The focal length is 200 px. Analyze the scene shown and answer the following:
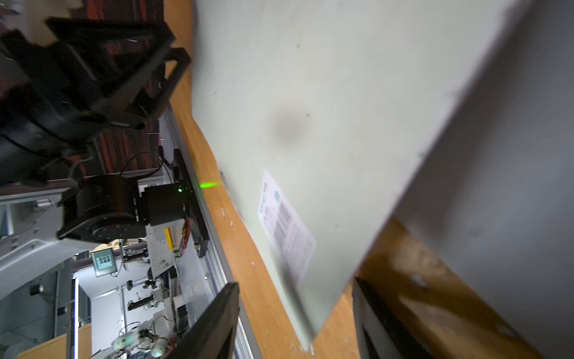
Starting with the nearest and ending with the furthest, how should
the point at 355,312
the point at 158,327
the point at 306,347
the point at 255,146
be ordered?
the point at 355,312
the point at 255,146
the point at 306,347
the point at 158,327

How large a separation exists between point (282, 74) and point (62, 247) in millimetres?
373

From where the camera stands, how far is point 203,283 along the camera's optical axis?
1.216ft

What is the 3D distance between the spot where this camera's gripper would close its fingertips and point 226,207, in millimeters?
159

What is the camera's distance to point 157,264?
0.942 metres

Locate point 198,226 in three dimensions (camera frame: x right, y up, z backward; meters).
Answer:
(-0.143, -0.070, -0.314)

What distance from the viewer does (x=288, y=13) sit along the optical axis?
0.235 ft

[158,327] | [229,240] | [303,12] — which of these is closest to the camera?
[303,12]

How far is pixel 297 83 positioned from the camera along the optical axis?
7.4 centimetres

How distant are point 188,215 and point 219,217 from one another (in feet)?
0.396

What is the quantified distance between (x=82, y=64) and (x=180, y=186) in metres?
0.238

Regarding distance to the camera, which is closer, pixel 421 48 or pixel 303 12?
pixel 421 48

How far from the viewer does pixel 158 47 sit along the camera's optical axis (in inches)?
6.20

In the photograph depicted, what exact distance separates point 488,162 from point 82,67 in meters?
0.219

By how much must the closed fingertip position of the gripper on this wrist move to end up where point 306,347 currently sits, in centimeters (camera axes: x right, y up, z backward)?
(1.1, -5.6, -4.0)

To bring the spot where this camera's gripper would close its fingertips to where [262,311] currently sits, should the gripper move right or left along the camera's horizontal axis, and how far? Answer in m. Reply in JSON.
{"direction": "left", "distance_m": 0.027}

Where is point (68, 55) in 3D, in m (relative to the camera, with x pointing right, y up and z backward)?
(-0.145, 0.075, -0.131)

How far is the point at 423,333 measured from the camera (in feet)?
0.246

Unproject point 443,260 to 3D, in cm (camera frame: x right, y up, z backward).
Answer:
(5.0, -2.5, -6.5)

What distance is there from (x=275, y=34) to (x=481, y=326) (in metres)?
0.116

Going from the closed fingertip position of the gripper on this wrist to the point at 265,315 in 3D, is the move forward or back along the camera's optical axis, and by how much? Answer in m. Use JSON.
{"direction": "forward", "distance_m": 0.097}

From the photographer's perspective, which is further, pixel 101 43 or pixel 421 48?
pixel 101 43

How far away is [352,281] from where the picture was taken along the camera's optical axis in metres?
0.095

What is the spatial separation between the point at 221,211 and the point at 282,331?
5.50 inches

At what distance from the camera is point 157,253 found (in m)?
0.927

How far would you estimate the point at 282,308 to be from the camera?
161 mm

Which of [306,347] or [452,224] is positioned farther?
[306,347]
